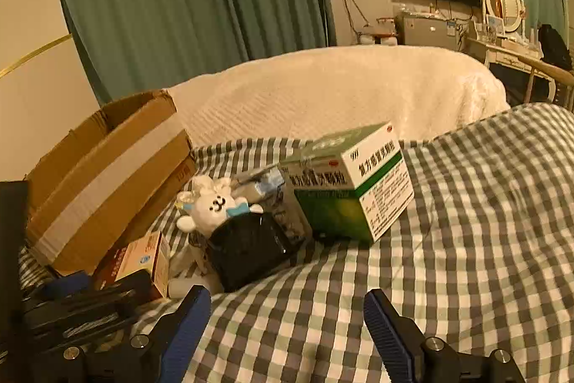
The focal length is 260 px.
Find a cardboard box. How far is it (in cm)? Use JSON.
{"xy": [349, 180], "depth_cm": 18.0}
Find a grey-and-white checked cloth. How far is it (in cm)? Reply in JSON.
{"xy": [505, 252], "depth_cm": 15.5}
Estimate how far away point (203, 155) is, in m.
0.397
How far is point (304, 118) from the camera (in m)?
0.385
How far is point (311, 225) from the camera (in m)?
0.257
